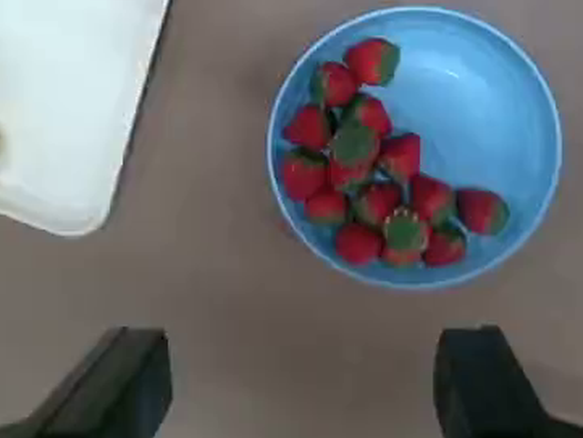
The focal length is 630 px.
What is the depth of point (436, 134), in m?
0.44
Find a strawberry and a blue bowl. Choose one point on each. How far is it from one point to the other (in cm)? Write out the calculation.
Strawberry: at (372, 58), depth ≈ 40.4 cm
Blue bowl: at (465, 89), depth ≈ 43.2 cm
Offset in the image plane ≈ 6.8 cm
Depth offset = 43.2 − 40.4 = 2.8 cm
Straight-line distance = √(offset in the image plane² + depth offset²) = √(6.8² + 2.8²) = 7.4 cm
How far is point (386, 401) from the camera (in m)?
0.50
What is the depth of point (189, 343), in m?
0.50
